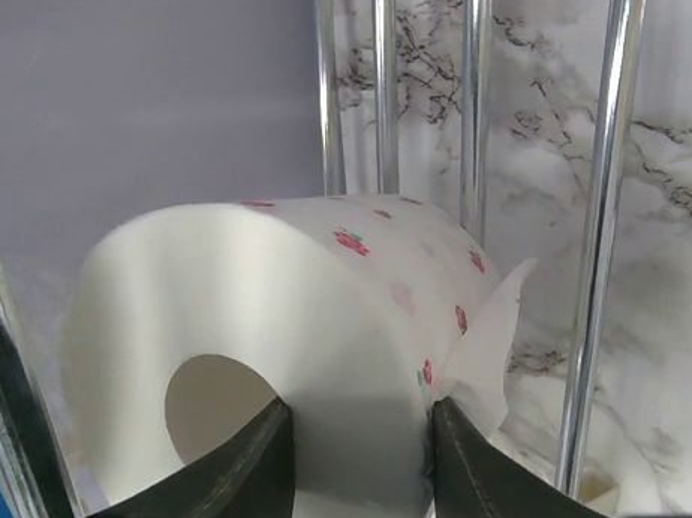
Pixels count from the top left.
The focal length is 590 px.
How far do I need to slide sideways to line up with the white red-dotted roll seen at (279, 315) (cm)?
left by 1.8 cm

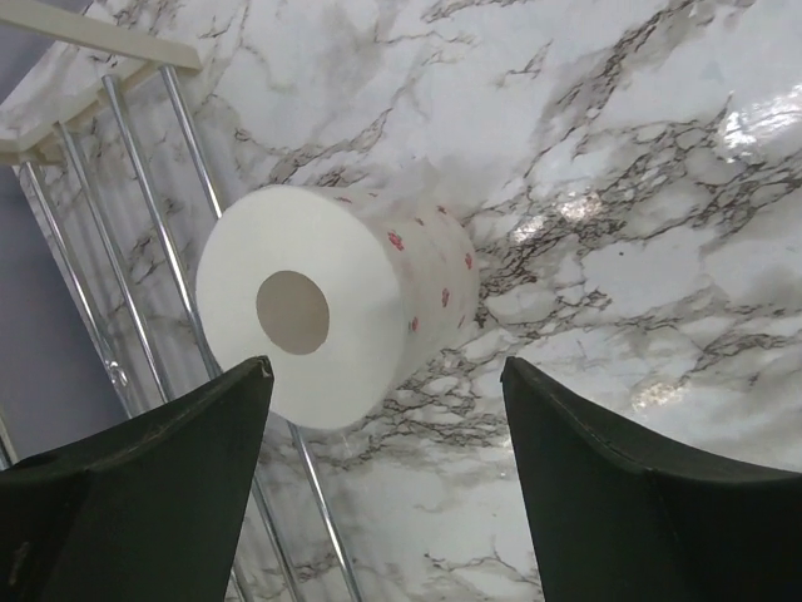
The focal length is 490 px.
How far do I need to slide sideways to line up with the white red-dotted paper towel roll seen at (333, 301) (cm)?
left by 2.2 cm

